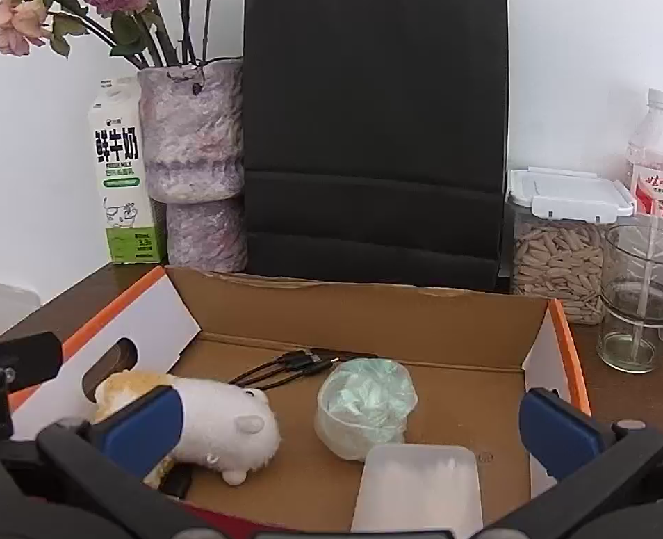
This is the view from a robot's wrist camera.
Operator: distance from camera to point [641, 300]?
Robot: approx. 35.6 centimetres
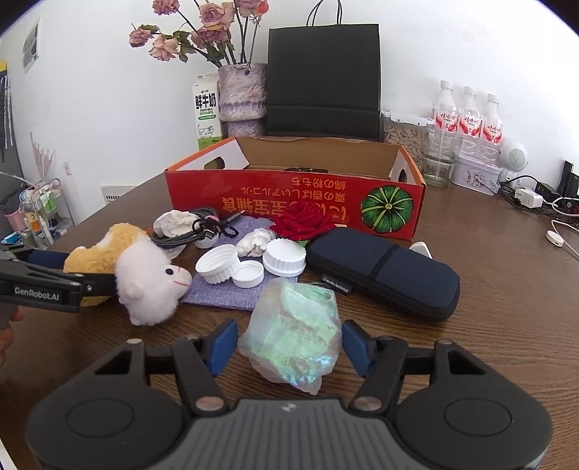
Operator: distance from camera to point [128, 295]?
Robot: approx. 17.6 centimetres
